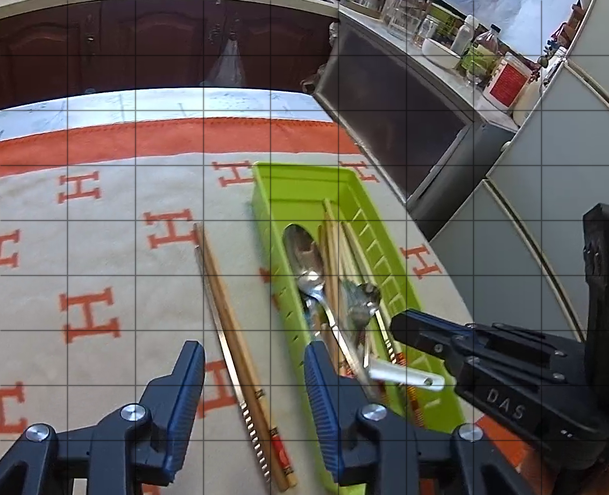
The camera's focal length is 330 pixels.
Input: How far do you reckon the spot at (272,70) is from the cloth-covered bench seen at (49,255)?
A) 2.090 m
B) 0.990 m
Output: B
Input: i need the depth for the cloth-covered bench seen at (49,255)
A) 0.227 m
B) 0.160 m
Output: A
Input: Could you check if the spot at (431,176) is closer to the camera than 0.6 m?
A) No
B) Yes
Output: A
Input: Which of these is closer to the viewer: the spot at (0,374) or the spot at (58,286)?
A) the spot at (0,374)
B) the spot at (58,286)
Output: A
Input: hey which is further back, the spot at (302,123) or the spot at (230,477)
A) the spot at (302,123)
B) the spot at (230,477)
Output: A
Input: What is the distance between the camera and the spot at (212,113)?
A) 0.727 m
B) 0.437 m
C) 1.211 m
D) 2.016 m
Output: B
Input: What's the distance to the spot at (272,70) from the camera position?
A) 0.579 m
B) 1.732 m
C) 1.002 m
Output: C
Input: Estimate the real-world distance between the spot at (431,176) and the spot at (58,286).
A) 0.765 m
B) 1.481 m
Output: A
